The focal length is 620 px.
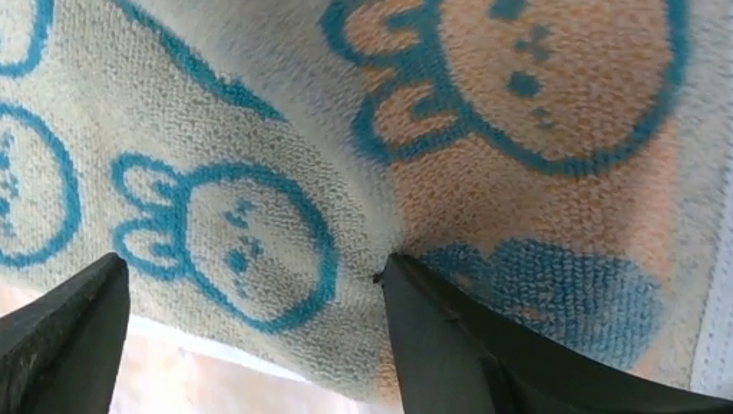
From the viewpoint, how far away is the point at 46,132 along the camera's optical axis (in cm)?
15.7

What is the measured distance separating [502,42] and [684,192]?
0.046 meters

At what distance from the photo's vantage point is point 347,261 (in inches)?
5.95

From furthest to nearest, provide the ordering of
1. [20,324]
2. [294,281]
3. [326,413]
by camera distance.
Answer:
1. [326,413]
2. [294,281]
3. [20,324]

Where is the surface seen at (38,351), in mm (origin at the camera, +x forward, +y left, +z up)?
(84, 47, -21)

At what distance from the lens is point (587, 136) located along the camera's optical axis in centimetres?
13.0

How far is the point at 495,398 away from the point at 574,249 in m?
0.064

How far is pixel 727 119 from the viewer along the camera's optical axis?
0.407ft

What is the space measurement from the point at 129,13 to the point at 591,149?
10.6 cm

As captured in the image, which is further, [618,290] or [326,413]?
[326,413]

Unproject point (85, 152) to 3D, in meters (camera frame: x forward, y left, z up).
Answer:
(0.157, 0.075, 0.014)

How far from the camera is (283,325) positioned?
16.1cm

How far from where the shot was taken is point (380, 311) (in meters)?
0.154

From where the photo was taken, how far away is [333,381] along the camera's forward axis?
164mm

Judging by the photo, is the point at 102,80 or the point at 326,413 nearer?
the point at 102,80

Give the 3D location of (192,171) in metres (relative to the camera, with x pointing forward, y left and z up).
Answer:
(0.150, 0.043, 0.009)

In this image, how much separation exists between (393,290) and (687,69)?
0.071 meters

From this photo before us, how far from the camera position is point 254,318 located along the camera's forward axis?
0.163 meters

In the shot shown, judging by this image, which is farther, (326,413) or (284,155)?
(326,413)

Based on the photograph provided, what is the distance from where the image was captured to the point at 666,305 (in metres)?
0.140

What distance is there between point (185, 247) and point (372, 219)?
51 mm

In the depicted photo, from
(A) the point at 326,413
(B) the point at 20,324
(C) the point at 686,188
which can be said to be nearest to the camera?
(B) the point at 20,324

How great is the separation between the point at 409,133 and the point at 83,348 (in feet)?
0.258
